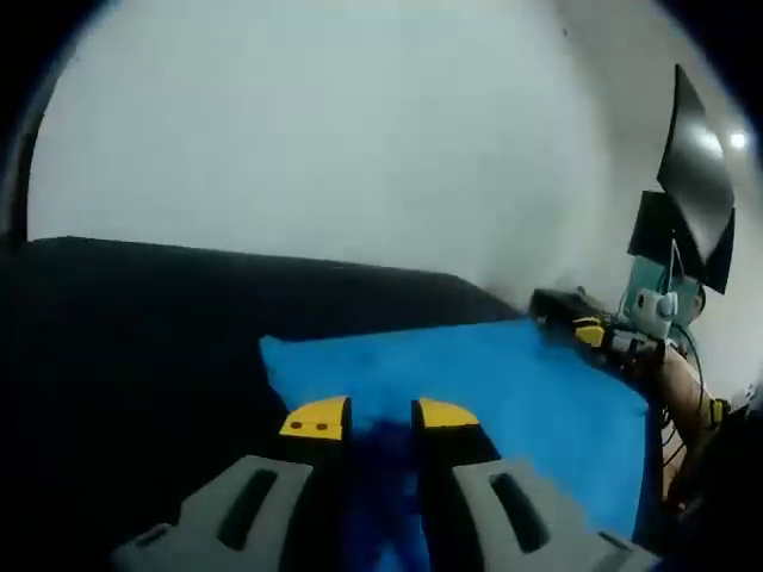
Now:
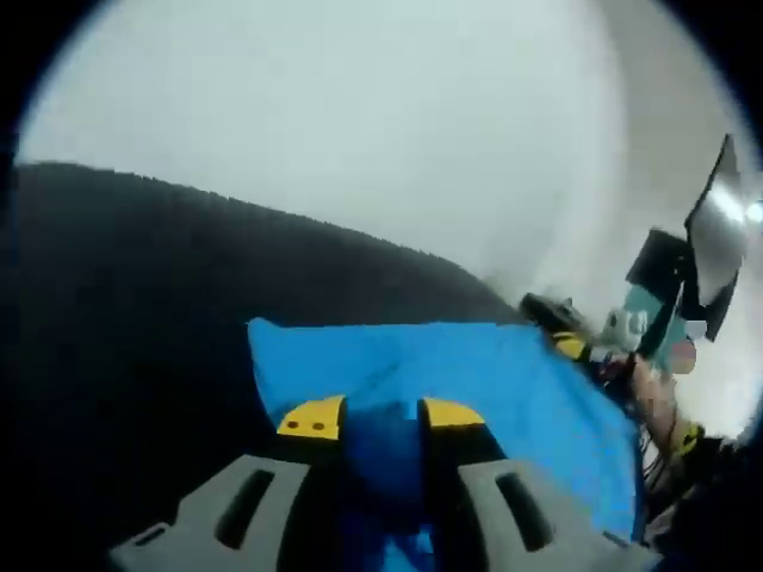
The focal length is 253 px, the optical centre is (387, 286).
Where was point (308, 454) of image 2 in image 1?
on the gripper
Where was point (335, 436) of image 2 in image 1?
on the gripper
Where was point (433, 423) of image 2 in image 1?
on the gripper
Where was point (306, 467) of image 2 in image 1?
on the gripper
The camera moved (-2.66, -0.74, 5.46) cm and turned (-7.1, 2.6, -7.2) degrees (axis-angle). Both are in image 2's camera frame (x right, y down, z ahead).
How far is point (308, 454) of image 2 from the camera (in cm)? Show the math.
In image 1: it moves with the camera, so can't triangulate
Depth by eye: about 6.3 cm
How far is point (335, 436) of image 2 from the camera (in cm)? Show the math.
In image 1: it moves with the camera, so can't triangulate
Depth by eye: about 7.3 cm
